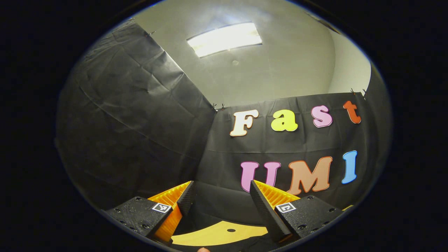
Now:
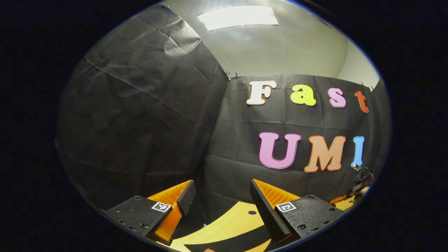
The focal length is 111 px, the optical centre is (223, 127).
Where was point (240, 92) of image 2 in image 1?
[225, 124]
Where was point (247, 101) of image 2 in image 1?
[231, 133]
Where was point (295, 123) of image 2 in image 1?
[275, 151]
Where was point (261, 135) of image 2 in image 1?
[242, 164]
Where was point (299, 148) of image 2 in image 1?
[279, 175]
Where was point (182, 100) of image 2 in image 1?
[166, 135]
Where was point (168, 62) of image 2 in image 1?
[152, 101]
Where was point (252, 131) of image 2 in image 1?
[235, 161]
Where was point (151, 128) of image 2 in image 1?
[140, 158]
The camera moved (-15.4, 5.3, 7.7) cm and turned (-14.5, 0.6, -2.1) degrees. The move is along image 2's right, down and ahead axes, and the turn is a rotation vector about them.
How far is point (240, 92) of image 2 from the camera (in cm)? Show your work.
Same point in image 1: (225, 124)
Lens distortion: too large to triangulate
Depth by eye: about 103.3 cm
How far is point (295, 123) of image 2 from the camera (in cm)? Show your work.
Same point in image 1: (275, 151)
Lens distortion: too large to triangulate
Depth by eye: about 68.6 cm
